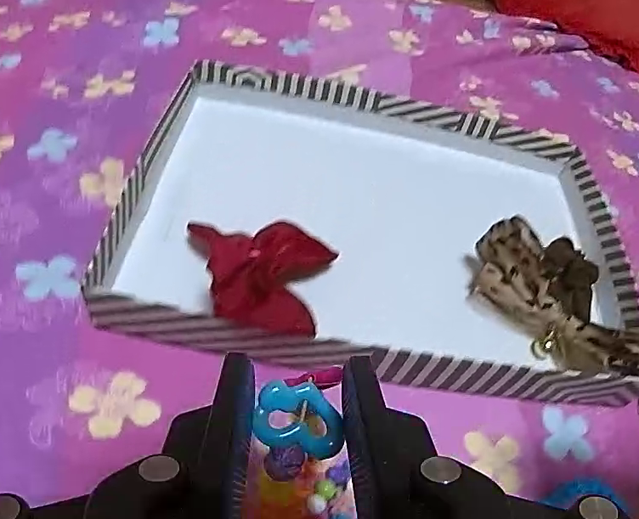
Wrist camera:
- camera proximity the spot at x=7, y=53 vs the spot at x=504, y=469: spot at x=504, y=469
- the spot at x=239, y=420 depth (cm): 9.7
- lens-to-spot at x=276, y=193 distance (cm): 35.0
- sensor-to-spot at x=17, y=214 distance (cm): 29.7
- camera-to-spot at x=151, y=149 distance (cm): 31.4
- the spot at x=17, y=214 → the spot at x=504, y=469 length (cm): 32.9
- the spot at x=409, y=499 depth estimate (cm): 7.6
